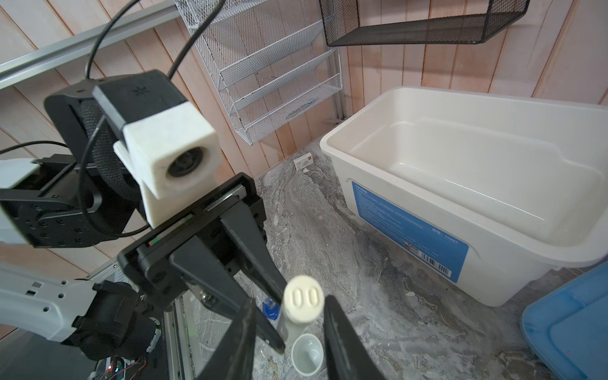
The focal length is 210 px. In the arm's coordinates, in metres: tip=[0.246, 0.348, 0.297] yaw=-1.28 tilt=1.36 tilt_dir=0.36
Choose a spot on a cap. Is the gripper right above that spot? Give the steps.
Cap: at (304, 301)
Going straight down, the gripper lands: below the picture
Error right in the picture ≈ 0.012 m
Error up in the picture ≈ -0.006 m (as if seen from straight overhead; perspective puts the point's pixel above the landing spot)
Picture right, in the arm's axes = (cos(yaw), sin(yaw)) = (cos(-1.28), sin(-1.28)) = (0.287, -0.958)
Picture up, in the arm's axes = (-sin(yaw), cos(yaw)) = (0.958, 0.287)
Move = error right × picture right + error up × picture up = 0.012 × (0.287, -0.958) + (-0.006) × (0.958, 0.287) = (-0.002, -0.013) m
Target = tip + move = (0.246, 0.348) + (-0.002, -0.013) = (0.244, 0.335) m
Length of the move = √((-0.002)² + (-0.013)²) = 0.013 m
Lined up (within 0.02 m)? 0.013 < 0.02, so yes
